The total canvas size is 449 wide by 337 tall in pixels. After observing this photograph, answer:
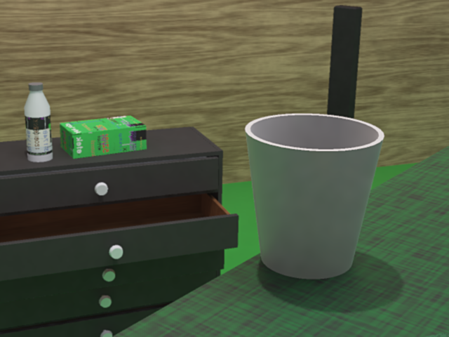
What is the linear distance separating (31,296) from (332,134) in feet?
4.046

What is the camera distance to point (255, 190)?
1.495 ft

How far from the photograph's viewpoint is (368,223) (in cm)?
54.1

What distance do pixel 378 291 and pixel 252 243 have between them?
6.280 ft

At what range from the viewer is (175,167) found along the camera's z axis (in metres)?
1.669

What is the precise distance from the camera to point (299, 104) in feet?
9.472

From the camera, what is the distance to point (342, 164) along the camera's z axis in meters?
0.421

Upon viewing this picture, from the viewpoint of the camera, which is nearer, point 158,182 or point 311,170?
point 311,170

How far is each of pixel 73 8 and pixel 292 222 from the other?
2.178m

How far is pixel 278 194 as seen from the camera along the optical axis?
43.7 centimetres

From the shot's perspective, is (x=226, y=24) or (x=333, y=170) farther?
(x=226, y=24)

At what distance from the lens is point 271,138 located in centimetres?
48.7

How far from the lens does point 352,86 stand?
195.1cm

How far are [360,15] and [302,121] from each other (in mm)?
1488

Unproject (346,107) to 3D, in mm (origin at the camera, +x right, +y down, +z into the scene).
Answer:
(326, -162, 1965)

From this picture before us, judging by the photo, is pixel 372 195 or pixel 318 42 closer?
pixel 372 195

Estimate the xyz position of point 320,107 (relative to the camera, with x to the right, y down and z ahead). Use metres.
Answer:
(0.382, -0.243, 2.925)
